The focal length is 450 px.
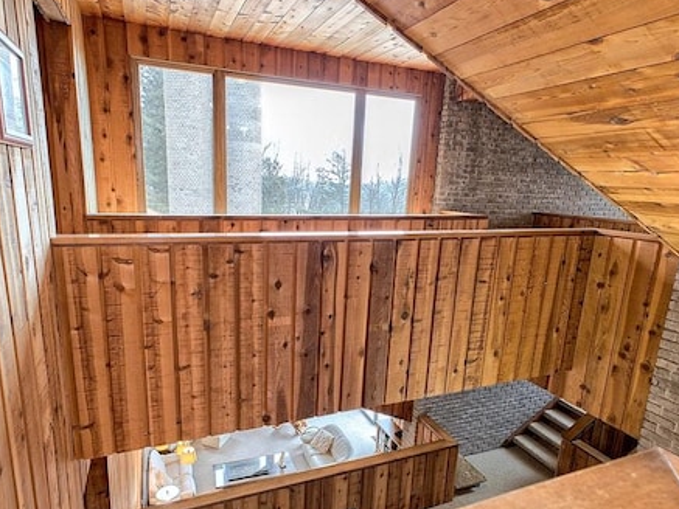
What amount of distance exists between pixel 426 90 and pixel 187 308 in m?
4.49

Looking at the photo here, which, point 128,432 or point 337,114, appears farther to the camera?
point 337,114

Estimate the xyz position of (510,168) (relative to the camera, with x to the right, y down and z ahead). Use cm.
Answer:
(215, -107, 581)

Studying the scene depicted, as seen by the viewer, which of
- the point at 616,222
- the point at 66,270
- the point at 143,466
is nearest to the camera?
the point at 66,270

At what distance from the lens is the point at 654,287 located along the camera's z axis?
9.97ft

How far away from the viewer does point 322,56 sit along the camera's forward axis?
5.02 meters

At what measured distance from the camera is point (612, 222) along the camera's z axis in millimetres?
5776

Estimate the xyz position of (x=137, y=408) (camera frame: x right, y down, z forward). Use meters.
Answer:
(-1.04, 0.80, 2.21)

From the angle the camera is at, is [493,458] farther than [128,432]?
Yes

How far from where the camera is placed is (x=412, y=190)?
5750 millimetres

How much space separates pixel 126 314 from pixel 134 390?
1.35 ft

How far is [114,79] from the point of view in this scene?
4.21 metres

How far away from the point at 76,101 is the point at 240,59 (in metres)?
1.87

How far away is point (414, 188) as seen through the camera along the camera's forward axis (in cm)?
575

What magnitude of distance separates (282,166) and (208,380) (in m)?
3.19

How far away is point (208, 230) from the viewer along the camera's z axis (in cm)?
371

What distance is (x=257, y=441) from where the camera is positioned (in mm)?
6304

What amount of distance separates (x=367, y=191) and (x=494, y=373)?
303 centimetres

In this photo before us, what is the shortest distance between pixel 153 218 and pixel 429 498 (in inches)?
152

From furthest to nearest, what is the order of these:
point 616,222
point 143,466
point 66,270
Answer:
point 616,222
point 143,466
point 66,270

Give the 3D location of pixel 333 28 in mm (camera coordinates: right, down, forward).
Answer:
(-68, -2051, 4213)

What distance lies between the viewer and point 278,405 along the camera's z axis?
2485mm

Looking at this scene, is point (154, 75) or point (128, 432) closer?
point (128, 432)
